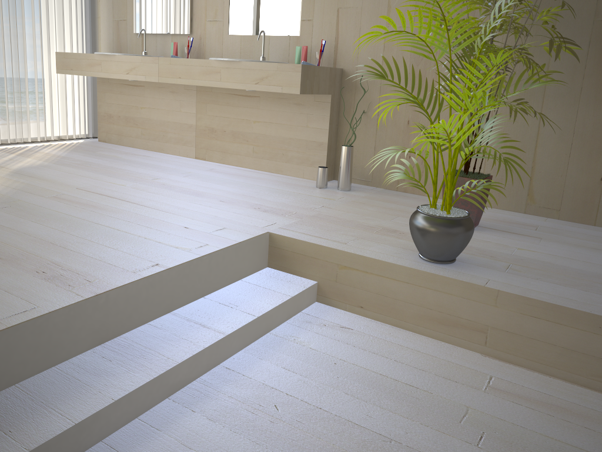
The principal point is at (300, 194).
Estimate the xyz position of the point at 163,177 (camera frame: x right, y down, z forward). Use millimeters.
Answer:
(-907, -114, 3425)

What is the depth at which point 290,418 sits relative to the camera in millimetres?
1507

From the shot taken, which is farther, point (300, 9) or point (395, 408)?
point (300, 9)

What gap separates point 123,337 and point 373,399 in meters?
0.83

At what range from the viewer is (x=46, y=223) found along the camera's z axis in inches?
90.5

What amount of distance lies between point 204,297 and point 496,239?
140cm

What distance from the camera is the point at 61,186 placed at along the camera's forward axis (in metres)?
3.00

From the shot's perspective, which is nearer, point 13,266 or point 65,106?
point 13,266

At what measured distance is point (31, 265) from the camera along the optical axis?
71.5 inches

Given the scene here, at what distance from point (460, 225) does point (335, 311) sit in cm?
64

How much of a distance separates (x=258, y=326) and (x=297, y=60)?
2.21 m

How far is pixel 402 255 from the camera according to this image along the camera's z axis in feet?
7.15

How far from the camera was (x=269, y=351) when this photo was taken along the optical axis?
1.87m

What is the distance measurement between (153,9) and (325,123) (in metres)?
1.94

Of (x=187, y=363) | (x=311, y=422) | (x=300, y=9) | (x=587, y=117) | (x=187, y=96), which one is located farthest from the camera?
(x=187, y=96)

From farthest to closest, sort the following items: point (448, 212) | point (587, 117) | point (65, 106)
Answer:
point (65, 106) → point (587, 117) → point (448, 212)

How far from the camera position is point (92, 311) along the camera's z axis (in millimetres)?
1610

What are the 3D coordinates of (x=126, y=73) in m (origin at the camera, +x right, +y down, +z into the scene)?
(-1.31, -0.91, 3.91)

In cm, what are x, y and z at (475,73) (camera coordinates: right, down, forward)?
(61, -43, 182)

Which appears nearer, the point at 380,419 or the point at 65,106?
the point at 380,419

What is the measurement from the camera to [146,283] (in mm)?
1785

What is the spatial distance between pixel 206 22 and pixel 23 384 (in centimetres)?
327

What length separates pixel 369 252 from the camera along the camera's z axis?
2.19 metres
